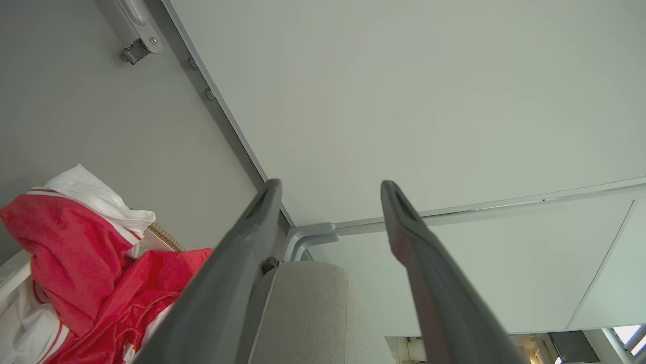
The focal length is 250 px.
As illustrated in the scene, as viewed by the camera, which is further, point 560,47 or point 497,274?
point 497,274

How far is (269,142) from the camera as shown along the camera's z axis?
2.527 feet

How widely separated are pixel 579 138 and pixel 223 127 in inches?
40.84

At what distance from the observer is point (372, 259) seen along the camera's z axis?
1.066 m

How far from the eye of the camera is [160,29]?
2.050ft

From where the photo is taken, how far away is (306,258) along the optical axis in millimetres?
1067

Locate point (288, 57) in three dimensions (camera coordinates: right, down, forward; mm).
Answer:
(-86, -290, 613)

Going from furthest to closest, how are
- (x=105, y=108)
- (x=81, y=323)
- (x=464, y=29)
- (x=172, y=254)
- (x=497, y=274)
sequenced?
(x=497, y=274)
(x=464, y=29)
(x=105, y=108)
(x=172, y=254)
(x=81, y=323)

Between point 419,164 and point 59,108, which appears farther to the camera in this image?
point 419,164

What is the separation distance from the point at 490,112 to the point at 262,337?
81.1cm

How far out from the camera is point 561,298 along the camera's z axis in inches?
42.50

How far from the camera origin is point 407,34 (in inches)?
21.59

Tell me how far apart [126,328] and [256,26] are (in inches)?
24.98

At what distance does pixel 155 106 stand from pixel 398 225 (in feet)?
2.237

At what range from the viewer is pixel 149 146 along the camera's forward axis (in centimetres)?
54.8

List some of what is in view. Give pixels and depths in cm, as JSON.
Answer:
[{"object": "seat", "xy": [307, 313], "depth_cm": 60.5}, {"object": "clothing", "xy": [75, 253], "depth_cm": 25.5}]

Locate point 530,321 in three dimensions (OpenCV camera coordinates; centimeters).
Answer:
(110.3, 79.2, 123.4)

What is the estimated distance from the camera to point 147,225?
32.6cm
